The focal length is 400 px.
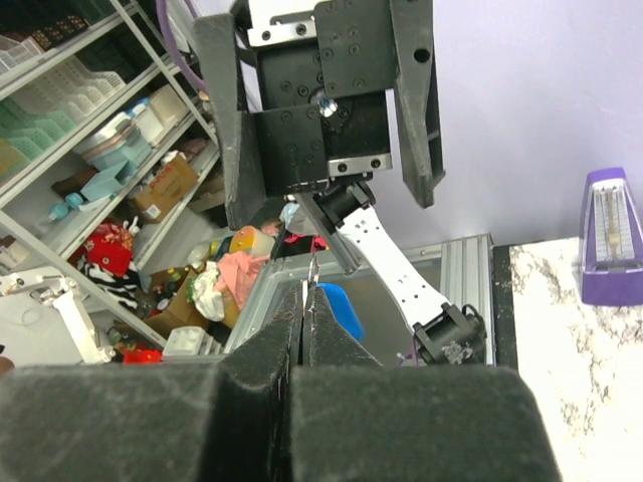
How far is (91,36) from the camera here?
6.691 ft

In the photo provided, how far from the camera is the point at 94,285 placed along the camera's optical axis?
69.97 inches

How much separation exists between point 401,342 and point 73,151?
2.12 m

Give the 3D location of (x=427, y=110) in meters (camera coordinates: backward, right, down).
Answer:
(-0.178, 0.047, -0.060)

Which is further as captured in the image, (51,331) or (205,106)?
(205,106)

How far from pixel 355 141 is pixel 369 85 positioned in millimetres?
31

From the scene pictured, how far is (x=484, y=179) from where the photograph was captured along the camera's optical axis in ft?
2.27

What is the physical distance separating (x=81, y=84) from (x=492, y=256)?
7.508 ft

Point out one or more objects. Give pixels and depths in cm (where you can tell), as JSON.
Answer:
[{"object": "ring", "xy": [312, 269]}, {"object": "purple metronome", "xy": [608, 236], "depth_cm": 52.0}]

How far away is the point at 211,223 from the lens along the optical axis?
2.92 m

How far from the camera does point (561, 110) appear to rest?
1.880 feet

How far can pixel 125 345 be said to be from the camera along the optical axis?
2.00 meters

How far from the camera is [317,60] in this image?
205 millimetres

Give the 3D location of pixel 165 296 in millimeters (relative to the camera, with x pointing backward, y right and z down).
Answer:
(-2096, -847, 286)

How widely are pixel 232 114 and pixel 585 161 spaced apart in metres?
0.64

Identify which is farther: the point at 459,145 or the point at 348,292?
the point at 348,292

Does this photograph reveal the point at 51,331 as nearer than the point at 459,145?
No

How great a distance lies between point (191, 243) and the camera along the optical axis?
2723mm
